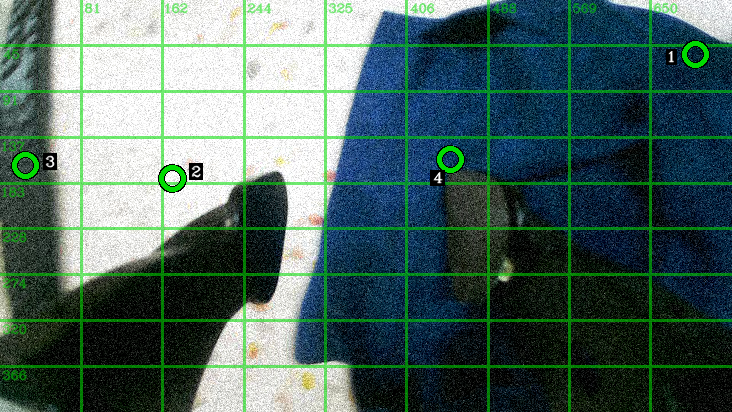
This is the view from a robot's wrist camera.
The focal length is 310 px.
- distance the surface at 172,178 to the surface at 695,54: 11.1in.
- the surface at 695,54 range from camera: 3.6in.
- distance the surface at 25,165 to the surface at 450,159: 16.4in.
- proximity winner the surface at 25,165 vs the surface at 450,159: The surface at 450,159.
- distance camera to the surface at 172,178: 9.0in.
